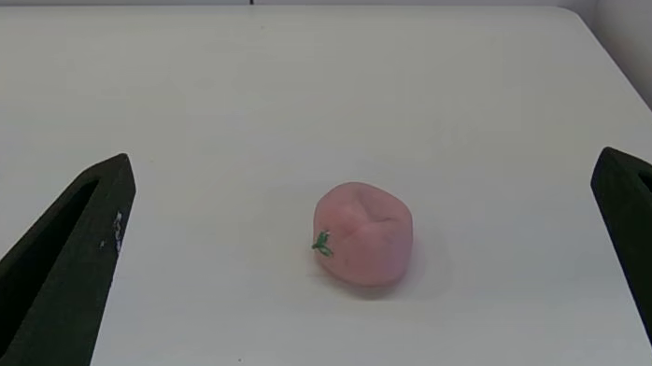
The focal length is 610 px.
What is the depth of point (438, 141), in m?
0.447
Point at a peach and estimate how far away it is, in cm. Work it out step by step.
Pixel: (361, 246)
Opposite edges: (360, 285), (364, 183)
Size in the image = √((364 − 360)² + (285 − 183)²) = 102 px
Physical size ≈ 5.6 cm
Depth = focal length × physical size ÷ size in the image = 610 × 5.6 ÷ 102 = 33.5 cm
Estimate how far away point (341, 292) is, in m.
0.331
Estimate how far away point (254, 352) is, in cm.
30.1
